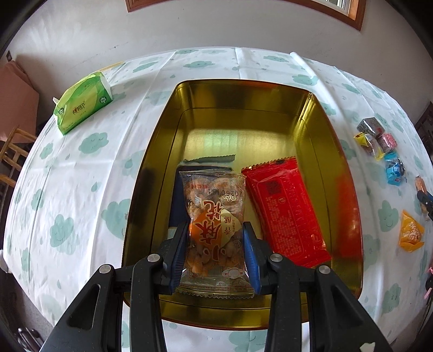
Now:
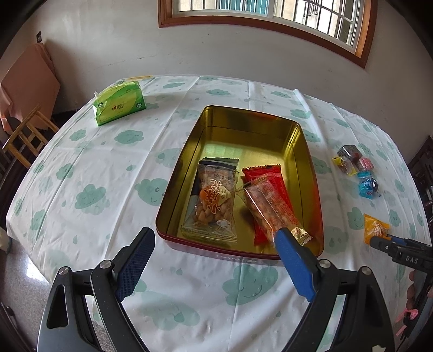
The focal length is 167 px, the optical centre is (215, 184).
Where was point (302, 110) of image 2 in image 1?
[306, 75]
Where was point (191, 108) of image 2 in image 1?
[164, 89]
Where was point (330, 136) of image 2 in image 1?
[344, 106]
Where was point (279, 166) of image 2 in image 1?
[294, 158]
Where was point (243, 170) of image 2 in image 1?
[244, 170]
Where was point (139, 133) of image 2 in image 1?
[104, 136]
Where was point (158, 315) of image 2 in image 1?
out of view
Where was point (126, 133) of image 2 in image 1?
[90, 138]
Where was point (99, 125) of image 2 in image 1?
[64, 134]
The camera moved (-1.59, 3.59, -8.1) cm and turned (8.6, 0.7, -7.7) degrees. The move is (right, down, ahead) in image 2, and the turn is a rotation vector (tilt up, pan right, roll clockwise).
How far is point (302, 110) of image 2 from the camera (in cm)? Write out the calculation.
Same point in image 1: (306, 75)
Lens distortion: too large to triangulate
Depth by eye ≈ 39.7 cm
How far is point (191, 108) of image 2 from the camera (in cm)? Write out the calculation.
Same point in image 1: (164, 89)
Lens distortion: too large to triangulate
Depth by eye ≈ 35.8 cm
